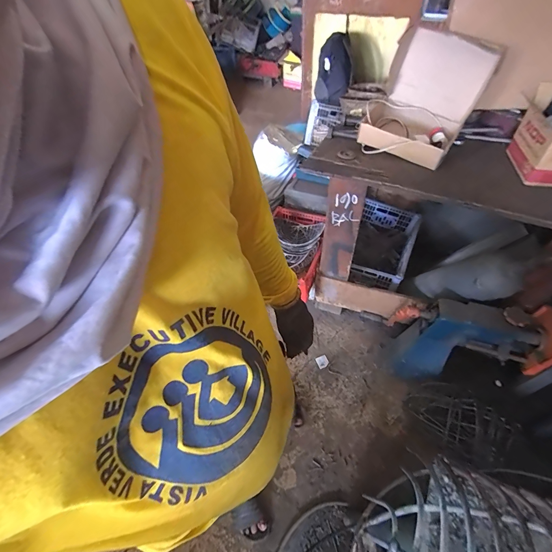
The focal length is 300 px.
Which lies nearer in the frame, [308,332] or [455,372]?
[308,332]

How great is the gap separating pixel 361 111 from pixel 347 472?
1.368 meters

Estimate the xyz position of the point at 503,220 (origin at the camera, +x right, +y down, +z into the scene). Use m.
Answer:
(0.802, -0.195, 1.073)

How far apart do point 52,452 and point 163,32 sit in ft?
0.823

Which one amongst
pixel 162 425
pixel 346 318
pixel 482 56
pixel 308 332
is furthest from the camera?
pixel 346 318

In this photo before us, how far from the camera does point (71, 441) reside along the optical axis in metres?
0.169

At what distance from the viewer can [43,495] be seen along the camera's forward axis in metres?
0.164

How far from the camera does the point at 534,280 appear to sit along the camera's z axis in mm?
977

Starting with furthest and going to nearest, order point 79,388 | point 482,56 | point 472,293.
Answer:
point 472,293 > point 482,56 > point 79,388

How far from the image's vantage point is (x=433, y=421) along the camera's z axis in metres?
1.103

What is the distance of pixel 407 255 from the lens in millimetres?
1411

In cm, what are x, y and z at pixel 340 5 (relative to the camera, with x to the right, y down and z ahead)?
(30.9, -130.2, 146.6)

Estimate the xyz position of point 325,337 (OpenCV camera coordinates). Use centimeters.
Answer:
(23.1, 28.6, 141.1)

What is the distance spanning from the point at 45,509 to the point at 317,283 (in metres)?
1.234

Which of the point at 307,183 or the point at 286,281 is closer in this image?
the point at 286,281

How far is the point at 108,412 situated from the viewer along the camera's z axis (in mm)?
187

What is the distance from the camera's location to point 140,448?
224 mm

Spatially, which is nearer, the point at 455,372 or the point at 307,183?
the point at 455,372

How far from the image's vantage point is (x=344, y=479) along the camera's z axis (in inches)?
41.93

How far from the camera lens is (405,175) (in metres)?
0.921

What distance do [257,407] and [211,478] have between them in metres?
0.068

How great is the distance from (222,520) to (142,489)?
3.284 feet

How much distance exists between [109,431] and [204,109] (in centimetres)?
22.2
